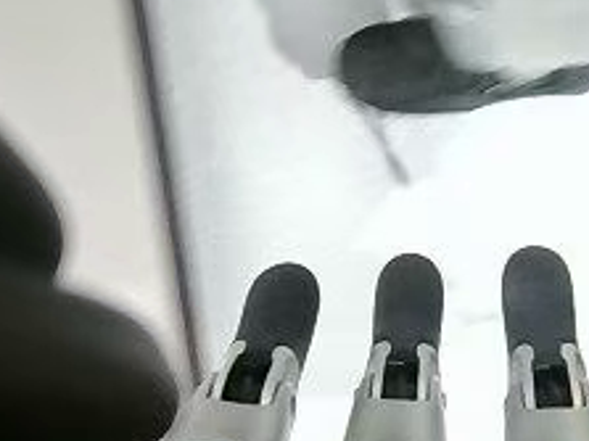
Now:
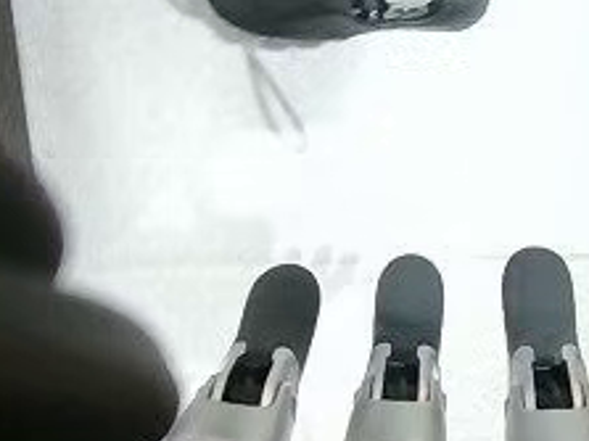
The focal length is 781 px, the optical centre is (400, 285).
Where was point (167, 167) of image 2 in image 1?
[304, 244]
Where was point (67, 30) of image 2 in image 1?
[212, 124]
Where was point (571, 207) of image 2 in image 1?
out of view
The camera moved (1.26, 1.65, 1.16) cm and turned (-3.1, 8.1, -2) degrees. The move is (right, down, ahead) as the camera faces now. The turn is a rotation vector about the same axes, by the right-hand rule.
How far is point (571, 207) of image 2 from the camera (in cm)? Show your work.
Same point in image 1: out of view, so can't triangulate
Depth ≈ 56.2 cm
